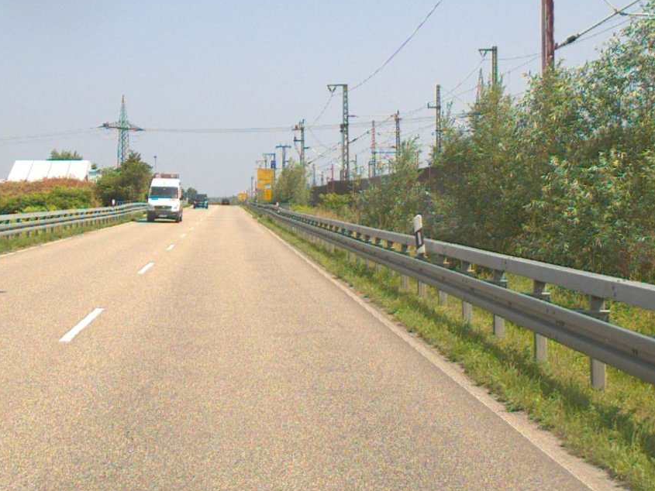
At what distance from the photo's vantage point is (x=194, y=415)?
880 centimetres

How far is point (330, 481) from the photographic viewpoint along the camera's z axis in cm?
687

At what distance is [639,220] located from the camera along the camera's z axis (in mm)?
20433

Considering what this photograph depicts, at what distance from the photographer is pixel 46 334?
13.6m

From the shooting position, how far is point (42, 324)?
14.7 m

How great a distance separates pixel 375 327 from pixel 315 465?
25.7ft

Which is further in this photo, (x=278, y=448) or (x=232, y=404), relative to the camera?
(x=232, y=404)

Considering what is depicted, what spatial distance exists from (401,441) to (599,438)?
1.22m

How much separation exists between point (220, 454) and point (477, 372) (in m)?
4.03

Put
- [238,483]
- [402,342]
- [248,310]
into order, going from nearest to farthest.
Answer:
[238,483] → [402,342] → [248,310]

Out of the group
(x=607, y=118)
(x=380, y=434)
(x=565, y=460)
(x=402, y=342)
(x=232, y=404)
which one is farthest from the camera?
(x=607, y=118)

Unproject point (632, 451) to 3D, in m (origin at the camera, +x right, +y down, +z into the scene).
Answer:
(1.77, 1.13, 7.40)

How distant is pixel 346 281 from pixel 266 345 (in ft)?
35.0

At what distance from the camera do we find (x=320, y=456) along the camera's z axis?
754 cm

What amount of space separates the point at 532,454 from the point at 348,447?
112 centimetres

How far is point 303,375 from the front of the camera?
1090 cm

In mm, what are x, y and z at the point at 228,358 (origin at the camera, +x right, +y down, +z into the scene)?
(-959, 1039, 12051)

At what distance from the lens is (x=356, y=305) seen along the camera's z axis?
18.3 metres

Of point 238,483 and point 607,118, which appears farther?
point 607,118

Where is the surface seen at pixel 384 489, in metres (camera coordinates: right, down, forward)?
(0.30, 1.23, 6.70)

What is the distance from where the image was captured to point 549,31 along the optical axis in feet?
129

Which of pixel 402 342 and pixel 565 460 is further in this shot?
pixel 402 342

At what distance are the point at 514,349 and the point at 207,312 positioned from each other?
18.0 feet
